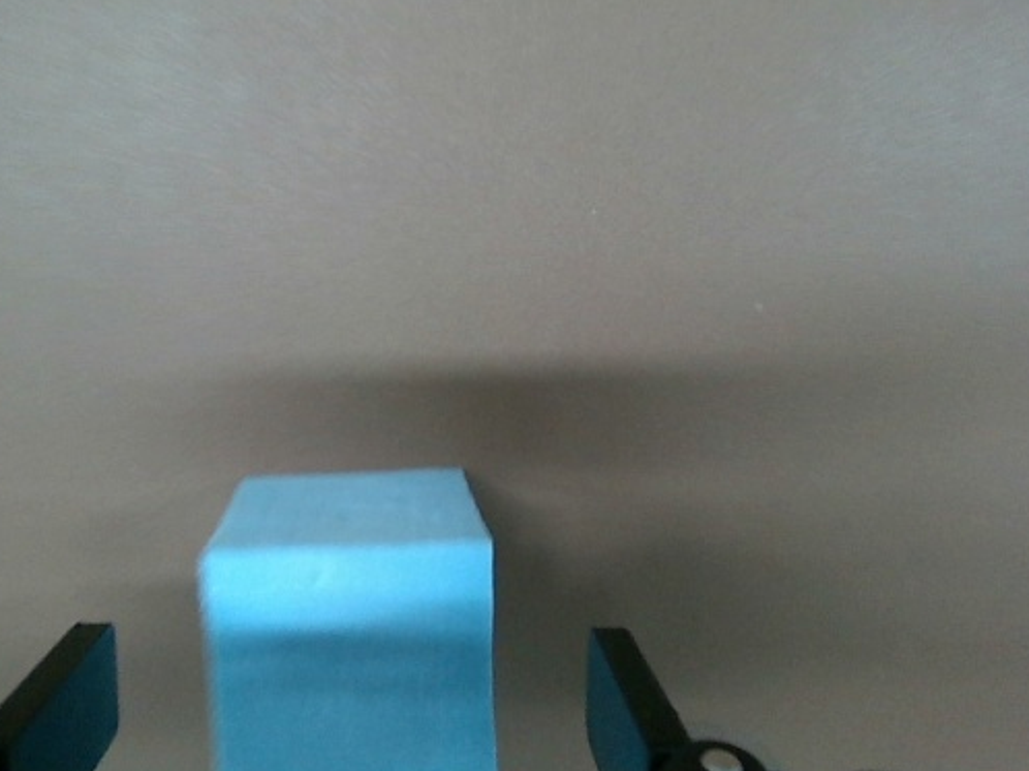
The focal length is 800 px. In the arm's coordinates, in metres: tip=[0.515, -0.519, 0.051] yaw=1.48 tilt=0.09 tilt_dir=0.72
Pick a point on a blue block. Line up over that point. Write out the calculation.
Blue block: at (350, 650)
Where the gripper would land: (355, 642)
Error right in the picture ≈ -0.001 m
Error up in the picture ≈ 0.007 m
Picture right, in the arm's axes = (cos(yaw), sin(yaw)) = (cos(1.48), sin(1.48)) = (0.091, 0.996)
Picture up, in the arm's axes = (-sin(yaw), cos(yaw)) = (-0.996, 0.091)
Move = error right × picture right + error up × picture up = -0.001 × (0.091, 0.996) + 0.007 × (-0.996, 0.091) = (-0.007, 0.000) m
Target = tip + move = (0.515, -0.519) + (-0.007, 0.000) = (0.508, -0.519) m
Length of the move = √((-0.007)² + 0.000²) = 0.007 m
Lined up before the move (within 0.02 m)? 0.007 < 0.02, so yes
